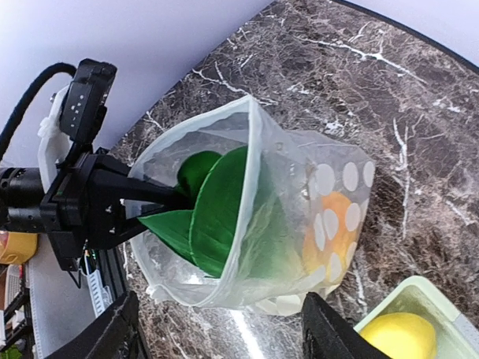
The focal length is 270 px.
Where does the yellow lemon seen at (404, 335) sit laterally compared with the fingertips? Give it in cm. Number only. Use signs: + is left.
-17.3

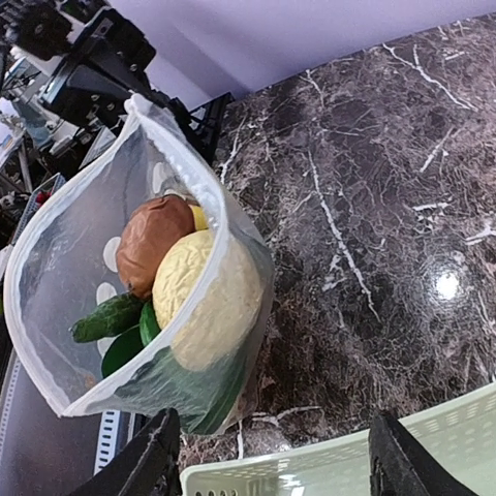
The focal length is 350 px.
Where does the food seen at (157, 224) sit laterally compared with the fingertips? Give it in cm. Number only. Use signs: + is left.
+7.4

